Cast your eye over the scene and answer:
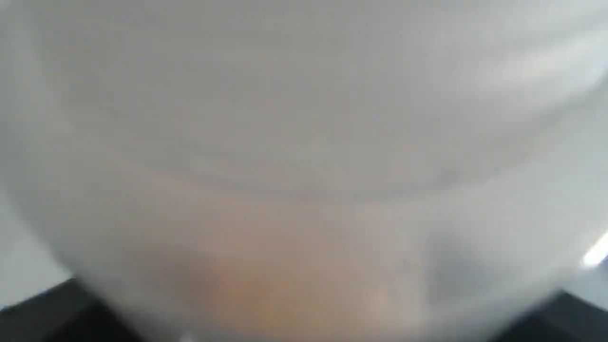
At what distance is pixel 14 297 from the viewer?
7.85 inches

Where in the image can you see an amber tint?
(266,284)

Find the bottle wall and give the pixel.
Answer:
(304, 119)
